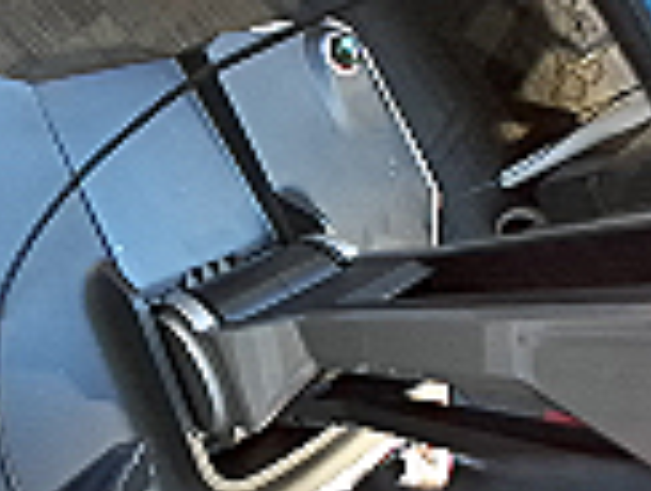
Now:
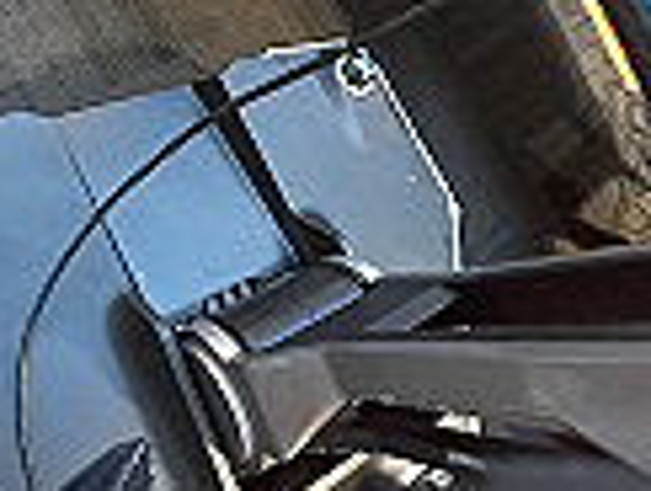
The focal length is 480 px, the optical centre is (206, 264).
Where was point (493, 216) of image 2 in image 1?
[442, 115]
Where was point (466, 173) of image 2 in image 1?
[411, 77]
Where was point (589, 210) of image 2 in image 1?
[531, 89]
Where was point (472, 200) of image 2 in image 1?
[420, 104]
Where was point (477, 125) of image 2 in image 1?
[414, 24]
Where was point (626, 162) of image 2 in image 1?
[560, 32]
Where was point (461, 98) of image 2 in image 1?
out of view
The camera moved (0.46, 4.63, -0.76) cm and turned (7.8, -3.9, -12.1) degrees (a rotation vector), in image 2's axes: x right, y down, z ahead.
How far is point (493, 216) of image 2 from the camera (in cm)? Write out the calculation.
In image 1: (442, 115)
Lens distortion: small
Without the rotation = (442, 115) rotated by (-7.8, 3.9, 12.1) degrees = (497, 236)
Shift in y = 236 − 216 = 20 px
Pixels from centre = 236 − 264 = -28 px
Depth = (focal length × move down − pixels from centre × move ahead) / shift = (480 × 4.63 − (-28) × (-0.76)) / 20 = (2222.4 − 21.28) / 20 = 2201.12 / 20 = 110.1 cm
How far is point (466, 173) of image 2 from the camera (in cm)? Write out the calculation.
In image 1: (411, 77)
Lens distortion: small
Without the rotation = (411, 77) rotated by (-7.8, 3.9, 12.1) degrees = (470, 193)
Shift in y = 193 − 173 = 20 px
Pixels from centre = 193 − 264 = -71 px
Depth = (focal length × move down − pixels from centre × move ahead) / shift = (480 × 4.63 − (-71) × (-0.76)) / 20 = (2222.4 − 53.96) / 20 = 2168.44 / 20 = 108.4 cm
